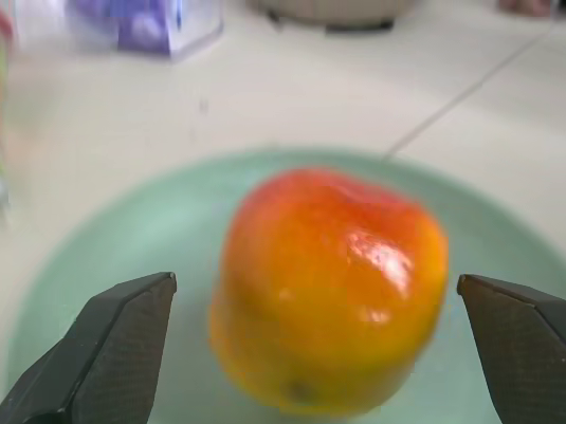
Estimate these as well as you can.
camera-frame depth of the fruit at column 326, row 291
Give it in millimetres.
Somewhere near 90 mm.

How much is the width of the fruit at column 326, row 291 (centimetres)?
About 5.3 cm across.

